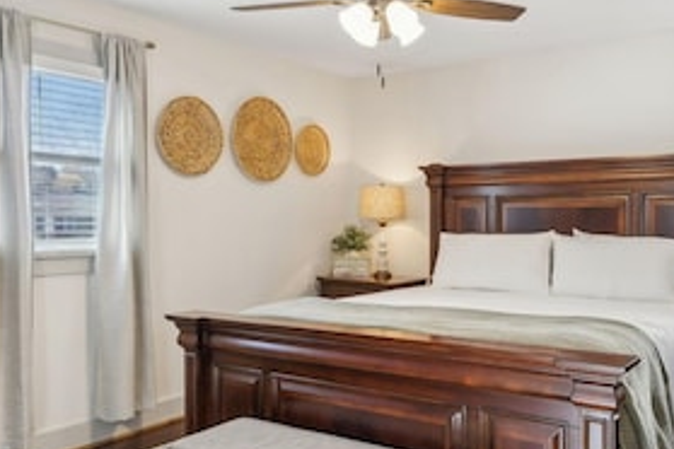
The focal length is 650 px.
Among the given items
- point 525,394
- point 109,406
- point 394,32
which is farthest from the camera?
point 109,406

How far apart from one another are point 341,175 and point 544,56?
2.02m

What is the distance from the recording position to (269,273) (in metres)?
5.12

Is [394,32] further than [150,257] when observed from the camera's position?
No

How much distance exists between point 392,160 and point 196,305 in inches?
80.1

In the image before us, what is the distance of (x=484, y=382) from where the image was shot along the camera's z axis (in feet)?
7.23

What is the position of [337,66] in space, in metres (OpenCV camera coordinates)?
(0.04, -1.29, 5.38)

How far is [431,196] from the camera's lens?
5063 millimetres

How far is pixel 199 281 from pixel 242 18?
1765 millimetres

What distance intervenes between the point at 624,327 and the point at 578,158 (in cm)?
216

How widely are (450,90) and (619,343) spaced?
3283mm

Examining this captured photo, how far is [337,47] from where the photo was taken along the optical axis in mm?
4795

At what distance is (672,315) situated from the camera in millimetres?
3057

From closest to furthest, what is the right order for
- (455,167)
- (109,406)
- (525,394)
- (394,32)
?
(525,394) < (394,32) < (109,406) < (455,167)

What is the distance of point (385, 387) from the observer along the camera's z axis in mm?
2501

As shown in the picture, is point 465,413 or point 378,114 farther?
point 378,114

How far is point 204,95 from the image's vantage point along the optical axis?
4596 mm

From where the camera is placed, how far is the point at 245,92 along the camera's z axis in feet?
16.0

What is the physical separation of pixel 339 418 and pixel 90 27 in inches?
107

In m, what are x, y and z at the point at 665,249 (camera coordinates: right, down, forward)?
(1.94, 0.15, 3.59)

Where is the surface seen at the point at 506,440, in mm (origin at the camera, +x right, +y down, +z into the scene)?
(595, 747, 2183)

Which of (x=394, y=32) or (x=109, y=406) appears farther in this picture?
(x=109, y=406)

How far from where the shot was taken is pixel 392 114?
557cm
